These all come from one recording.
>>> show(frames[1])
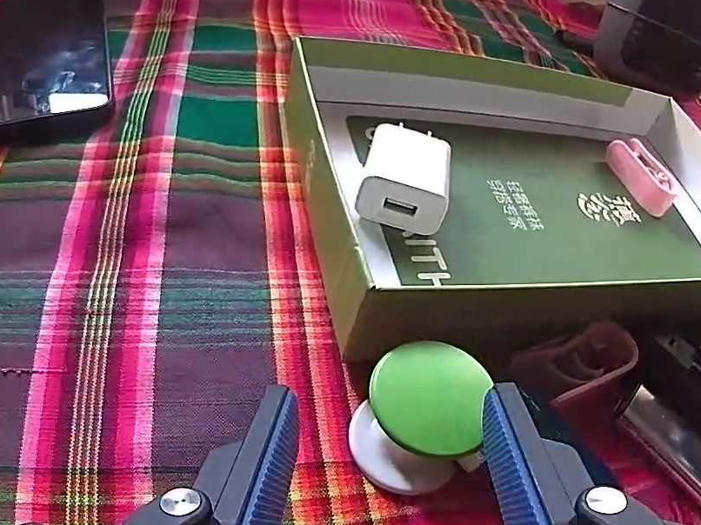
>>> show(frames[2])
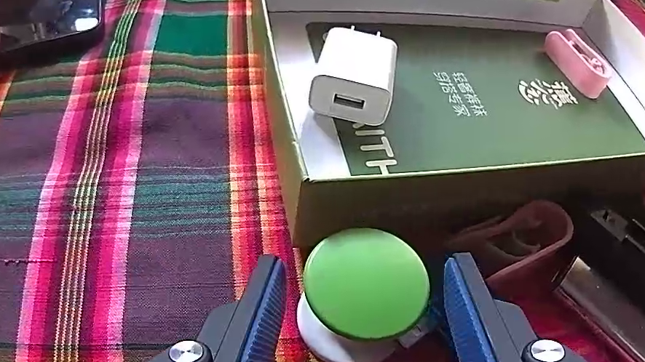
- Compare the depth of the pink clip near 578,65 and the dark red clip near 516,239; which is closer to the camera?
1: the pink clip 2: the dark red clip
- 2
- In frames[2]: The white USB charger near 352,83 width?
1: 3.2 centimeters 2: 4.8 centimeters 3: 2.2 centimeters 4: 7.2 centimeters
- 1
